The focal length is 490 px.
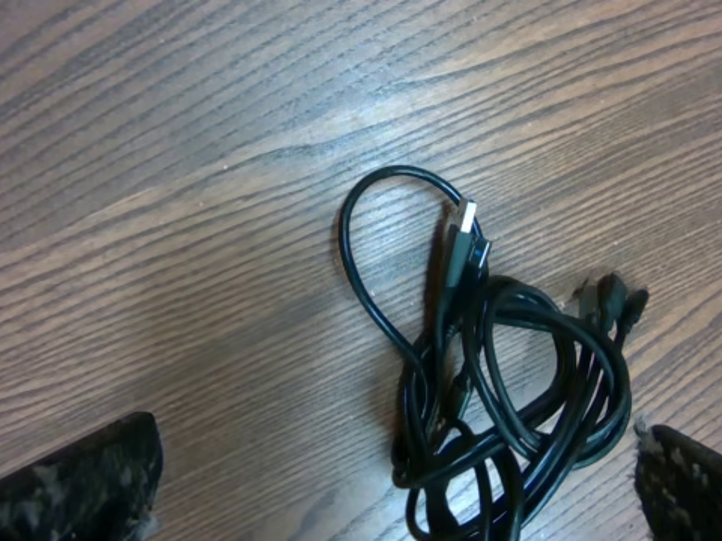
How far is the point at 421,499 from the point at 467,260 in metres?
0.127

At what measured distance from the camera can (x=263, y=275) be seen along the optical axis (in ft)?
0.752

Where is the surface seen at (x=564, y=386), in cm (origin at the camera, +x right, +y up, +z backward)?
(8.6, -4.9, -20.0)

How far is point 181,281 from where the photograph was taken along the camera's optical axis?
227 mm

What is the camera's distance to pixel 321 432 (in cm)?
23.9

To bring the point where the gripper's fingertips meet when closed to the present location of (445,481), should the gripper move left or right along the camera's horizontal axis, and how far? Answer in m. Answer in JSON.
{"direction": "right", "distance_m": 0.026}

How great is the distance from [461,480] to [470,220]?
138 mm

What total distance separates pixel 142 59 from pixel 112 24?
0.69 inches

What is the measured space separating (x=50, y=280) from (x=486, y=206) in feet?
0.651

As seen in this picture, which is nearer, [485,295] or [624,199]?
[485,295]

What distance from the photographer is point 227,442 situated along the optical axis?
0.772 feet

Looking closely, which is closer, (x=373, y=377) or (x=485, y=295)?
(x=485, y=295)

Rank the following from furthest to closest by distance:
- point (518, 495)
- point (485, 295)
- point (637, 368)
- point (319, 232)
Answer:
point (637, 368) → point (319, 232) → point (485, 295) → point (518, 495)

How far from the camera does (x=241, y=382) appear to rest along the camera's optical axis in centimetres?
23.3

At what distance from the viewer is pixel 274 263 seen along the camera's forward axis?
22.9 cm

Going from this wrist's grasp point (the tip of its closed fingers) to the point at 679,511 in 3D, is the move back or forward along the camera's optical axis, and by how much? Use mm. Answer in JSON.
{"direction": "back", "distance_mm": 17}

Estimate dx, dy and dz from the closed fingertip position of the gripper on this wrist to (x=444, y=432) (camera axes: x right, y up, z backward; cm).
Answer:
(3.2, -4.3, -13.3)

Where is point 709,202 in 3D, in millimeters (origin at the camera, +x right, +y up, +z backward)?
(186, 37, -244)

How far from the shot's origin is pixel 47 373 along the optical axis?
22.6 cm

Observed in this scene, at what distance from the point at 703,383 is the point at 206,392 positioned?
262 millimetres

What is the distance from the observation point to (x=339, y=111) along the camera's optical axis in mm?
225

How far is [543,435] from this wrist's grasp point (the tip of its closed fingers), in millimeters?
112

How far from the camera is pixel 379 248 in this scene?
0.232 m

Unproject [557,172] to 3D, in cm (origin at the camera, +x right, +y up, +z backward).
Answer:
(9.8, 4.9, -23.5)

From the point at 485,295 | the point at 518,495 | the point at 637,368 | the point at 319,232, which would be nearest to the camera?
the point at 518,495

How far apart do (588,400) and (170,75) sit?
222 millimetres

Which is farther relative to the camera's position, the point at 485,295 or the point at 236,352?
the point at 236,352
